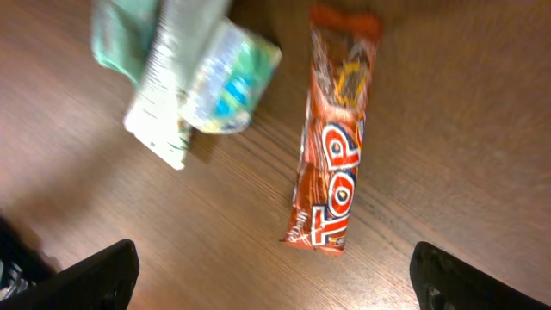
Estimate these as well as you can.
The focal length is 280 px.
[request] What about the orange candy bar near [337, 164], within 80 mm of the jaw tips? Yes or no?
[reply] No
